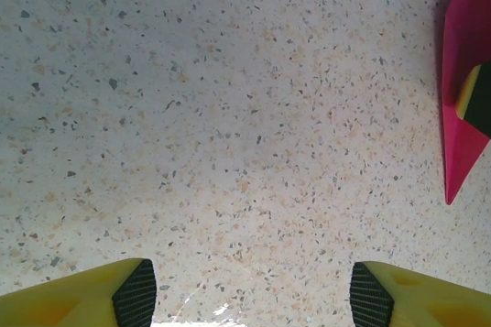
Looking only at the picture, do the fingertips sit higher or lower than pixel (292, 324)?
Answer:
Higher
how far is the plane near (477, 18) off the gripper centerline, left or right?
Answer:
156 mm right
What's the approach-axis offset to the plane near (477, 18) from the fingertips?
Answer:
About 197 mm
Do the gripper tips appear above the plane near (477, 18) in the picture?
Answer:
No
